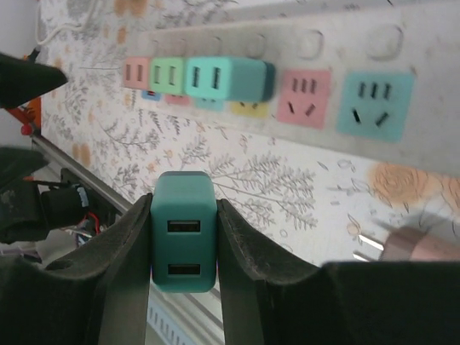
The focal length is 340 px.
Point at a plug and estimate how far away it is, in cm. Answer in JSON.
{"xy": [183, 256], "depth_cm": 12.7}
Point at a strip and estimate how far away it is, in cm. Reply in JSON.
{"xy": [417, 52], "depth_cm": 15.8}
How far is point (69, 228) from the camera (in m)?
0.55
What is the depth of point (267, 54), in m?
0.22
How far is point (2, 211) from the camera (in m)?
0.44
